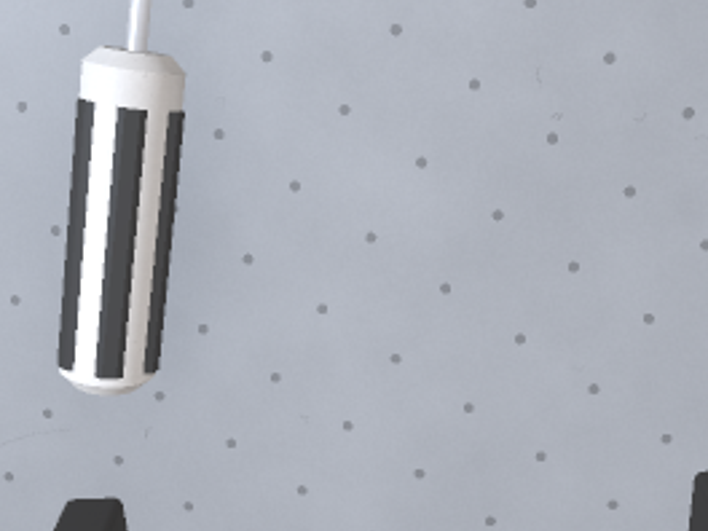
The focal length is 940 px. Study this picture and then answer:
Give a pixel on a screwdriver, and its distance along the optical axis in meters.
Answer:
(124,172), 0.180 meters

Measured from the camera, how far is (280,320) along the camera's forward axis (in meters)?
0.20

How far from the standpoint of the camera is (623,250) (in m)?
0.19

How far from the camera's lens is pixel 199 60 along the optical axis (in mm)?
194

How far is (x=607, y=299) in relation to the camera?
0.19 meters
